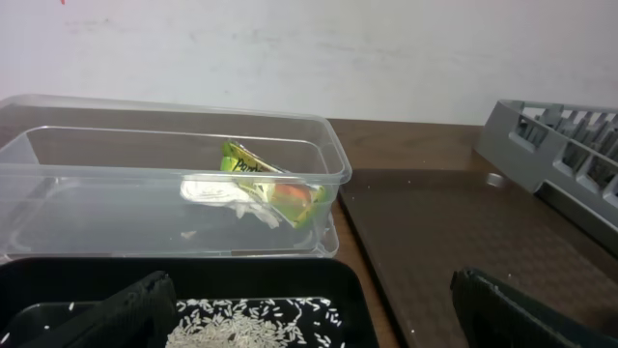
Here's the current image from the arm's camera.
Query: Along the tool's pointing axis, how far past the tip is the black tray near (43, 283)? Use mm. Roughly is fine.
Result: 102
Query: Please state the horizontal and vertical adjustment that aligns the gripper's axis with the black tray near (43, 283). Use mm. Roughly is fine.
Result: 200 to the left; 104 down
